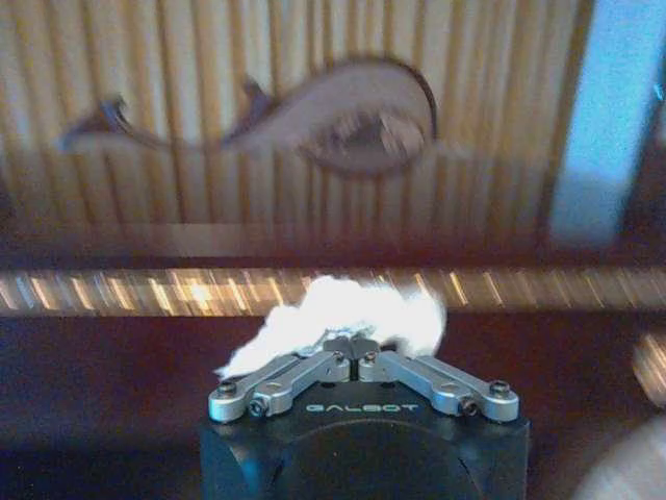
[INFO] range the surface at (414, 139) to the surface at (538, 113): 1.26 meters
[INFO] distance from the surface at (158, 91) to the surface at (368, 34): 1.16 meters
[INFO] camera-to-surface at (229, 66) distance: 2.14 meters
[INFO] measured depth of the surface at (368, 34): 2.17 meters
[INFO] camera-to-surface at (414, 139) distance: 1.55 meters
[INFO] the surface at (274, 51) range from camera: 2.12 meters
